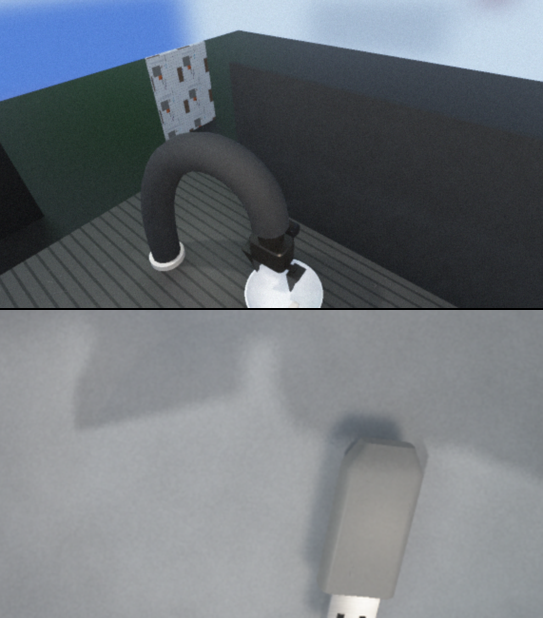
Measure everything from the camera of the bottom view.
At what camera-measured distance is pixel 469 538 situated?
173mm

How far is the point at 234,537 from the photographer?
170mm

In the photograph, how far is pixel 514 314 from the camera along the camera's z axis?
0.146m

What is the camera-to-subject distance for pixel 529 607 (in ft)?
0.550

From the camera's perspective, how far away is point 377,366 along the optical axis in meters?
0.160

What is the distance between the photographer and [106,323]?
0.480 feet

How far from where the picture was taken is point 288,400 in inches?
6.29

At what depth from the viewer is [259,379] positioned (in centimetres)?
15.7
